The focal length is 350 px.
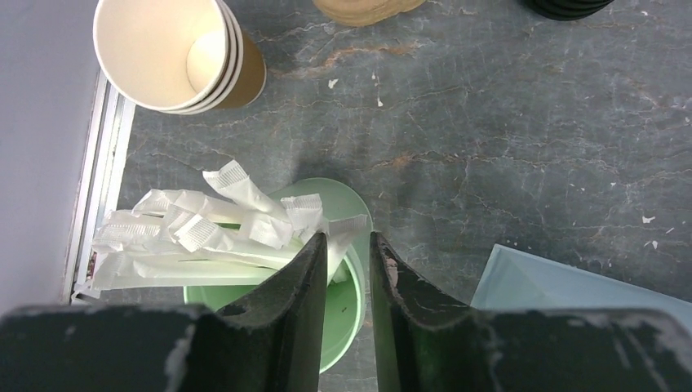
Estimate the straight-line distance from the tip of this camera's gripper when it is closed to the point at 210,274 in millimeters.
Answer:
64

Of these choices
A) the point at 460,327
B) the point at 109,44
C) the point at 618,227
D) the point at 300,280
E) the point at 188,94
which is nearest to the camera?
the point at 460,327

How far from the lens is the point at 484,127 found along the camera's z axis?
0.321 meters

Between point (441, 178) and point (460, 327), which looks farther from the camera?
point (441, 178)

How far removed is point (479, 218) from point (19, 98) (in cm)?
43.6

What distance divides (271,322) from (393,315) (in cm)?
3.0

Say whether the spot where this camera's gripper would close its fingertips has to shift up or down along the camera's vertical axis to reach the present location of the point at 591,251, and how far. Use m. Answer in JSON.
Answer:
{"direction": "down", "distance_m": 0.033}

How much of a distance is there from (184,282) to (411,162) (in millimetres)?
231

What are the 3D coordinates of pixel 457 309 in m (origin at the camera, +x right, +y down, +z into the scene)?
(0.022, 0.024, 0.073)

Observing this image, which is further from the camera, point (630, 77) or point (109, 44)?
point (630, 77)

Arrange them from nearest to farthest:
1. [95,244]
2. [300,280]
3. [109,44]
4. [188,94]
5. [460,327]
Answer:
[460,327] → [300,280] → [95,244] → [109,44] → [188,94]

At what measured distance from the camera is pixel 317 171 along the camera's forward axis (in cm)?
34.3

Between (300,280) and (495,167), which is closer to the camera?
(300,280)

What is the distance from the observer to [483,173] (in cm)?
32.8

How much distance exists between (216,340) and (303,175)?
30.8 cm

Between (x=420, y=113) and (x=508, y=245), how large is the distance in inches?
5.97

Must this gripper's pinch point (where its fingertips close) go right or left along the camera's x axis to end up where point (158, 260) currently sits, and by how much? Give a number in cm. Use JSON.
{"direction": "left", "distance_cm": 7.6}

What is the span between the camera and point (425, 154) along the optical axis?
330mm

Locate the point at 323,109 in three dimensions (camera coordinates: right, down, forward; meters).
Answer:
(-0.026, -0.083, 0.332)

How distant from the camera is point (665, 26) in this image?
29.5 cm

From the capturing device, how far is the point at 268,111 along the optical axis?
0.337 m

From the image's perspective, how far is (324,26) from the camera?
0.320 m

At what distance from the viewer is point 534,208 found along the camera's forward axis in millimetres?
328

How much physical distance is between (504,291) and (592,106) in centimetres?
18.6

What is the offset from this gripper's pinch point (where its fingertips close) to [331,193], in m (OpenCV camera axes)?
(-0.016, -0.022, 0.174)

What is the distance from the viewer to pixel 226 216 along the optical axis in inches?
5.51

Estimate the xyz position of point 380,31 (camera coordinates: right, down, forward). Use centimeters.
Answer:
(2.6, -14.9, 31.7)
